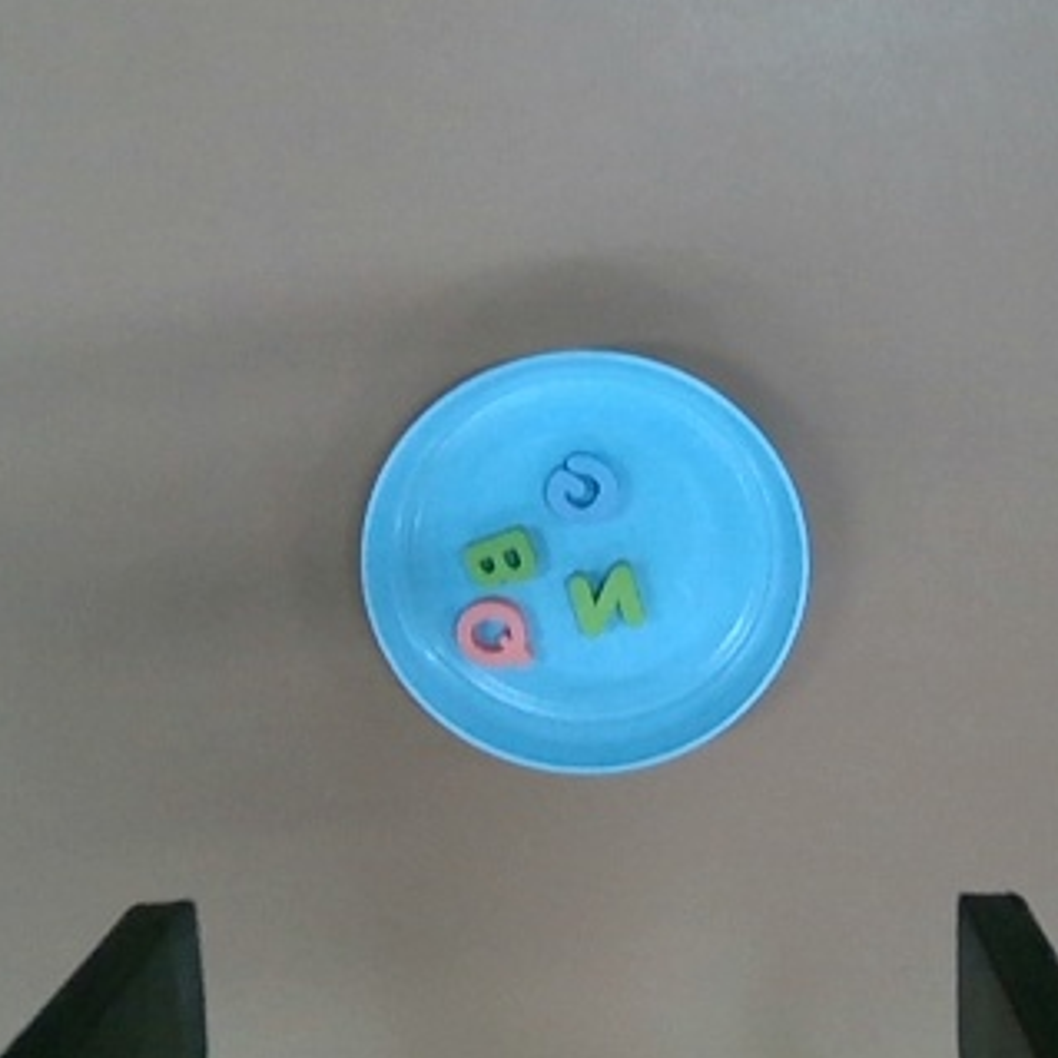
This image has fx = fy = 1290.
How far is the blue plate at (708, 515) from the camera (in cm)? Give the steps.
True span ≈ 19.8 cm
Edge pixels: (363, 563), (810, 563)
Span in pixels = 810 − 363 = 447 px
Distance from the camera = focal length × true span / span in pixels = 1290 × 19.8 / 447 = 57.1 cm
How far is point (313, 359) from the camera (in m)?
0.57
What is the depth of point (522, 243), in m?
0.56
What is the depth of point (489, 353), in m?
0.57
